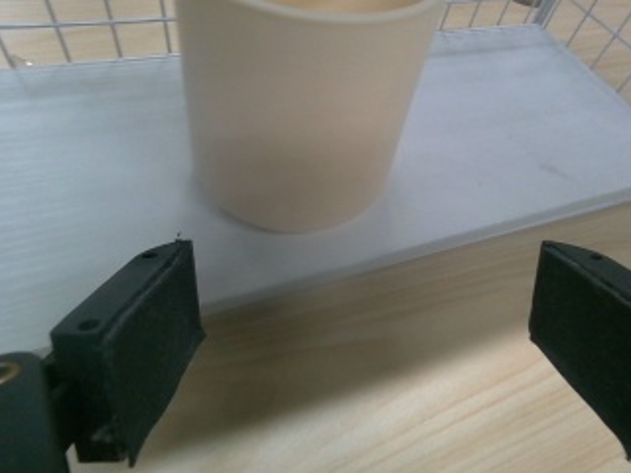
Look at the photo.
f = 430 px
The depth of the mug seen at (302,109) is 12.7 centimetres.
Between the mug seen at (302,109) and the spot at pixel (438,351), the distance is 10.9 centimetres.
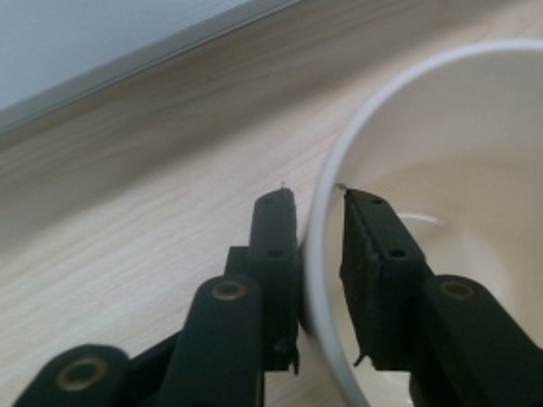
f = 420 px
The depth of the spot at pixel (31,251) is 15.2 centimetres.
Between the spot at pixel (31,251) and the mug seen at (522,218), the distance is 18.6 centimetres.
